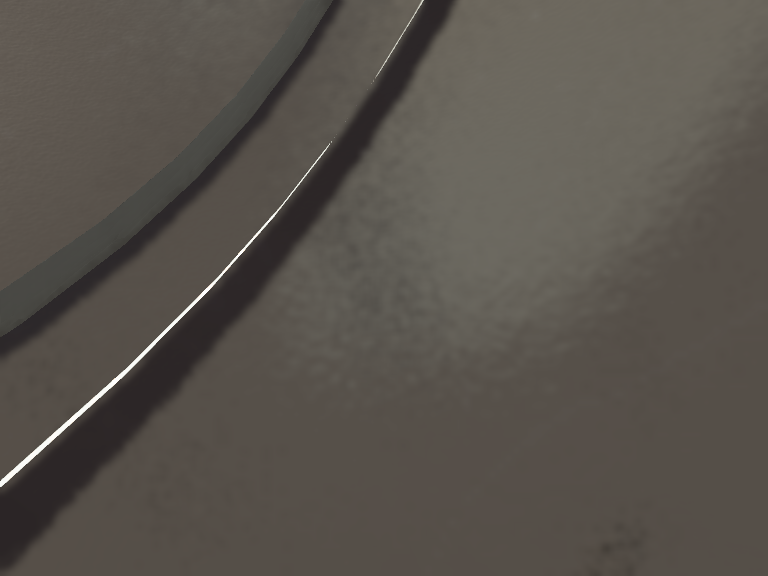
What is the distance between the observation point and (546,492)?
0.02 meters

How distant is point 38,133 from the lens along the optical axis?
42 millimetres

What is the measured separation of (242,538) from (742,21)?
47 millimetres

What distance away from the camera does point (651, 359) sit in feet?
0.07

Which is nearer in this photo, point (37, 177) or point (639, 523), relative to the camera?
point (639, 523)

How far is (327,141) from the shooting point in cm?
4.3

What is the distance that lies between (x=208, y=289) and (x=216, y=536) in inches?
0.74

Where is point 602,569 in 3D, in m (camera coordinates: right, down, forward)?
(0.009, 0.011, 0.016)

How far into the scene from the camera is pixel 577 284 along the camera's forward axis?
1.06 inches

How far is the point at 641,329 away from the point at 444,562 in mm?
16

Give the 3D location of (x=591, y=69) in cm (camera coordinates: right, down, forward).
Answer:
(1.8, -1.9, 3.5)

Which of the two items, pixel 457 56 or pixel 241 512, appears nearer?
pixel 241 512

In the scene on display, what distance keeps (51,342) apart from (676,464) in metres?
0.04

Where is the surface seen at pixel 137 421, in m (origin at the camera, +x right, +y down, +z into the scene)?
(-0.016, 0.009, 0.027)

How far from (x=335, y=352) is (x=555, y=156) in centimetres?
2.4

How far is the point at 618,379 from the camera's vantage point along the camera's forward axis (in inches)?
0.83

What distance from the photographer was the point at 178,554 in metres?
0.02

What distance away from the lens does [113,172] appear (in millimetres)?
41

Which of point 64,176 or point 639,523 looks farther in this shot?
point 64,176

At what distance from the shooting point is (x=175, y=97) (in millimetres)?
46

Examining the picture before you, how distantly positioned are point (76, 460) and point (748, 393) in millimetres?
36
